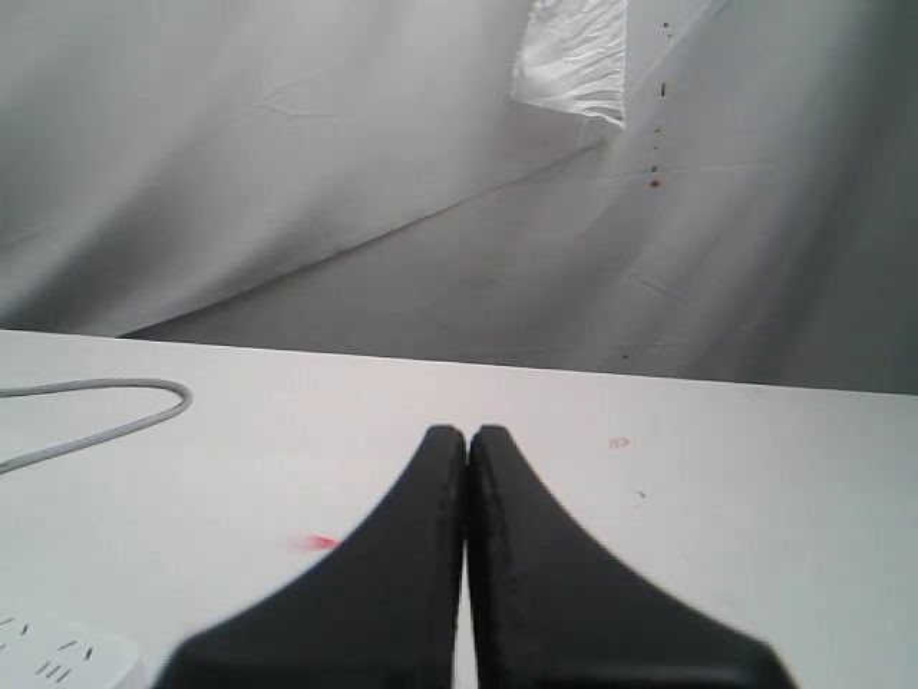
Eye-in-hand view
**How far away is the power strip from the hand's fingertips? Measure in cm. No need to be exact.**
32

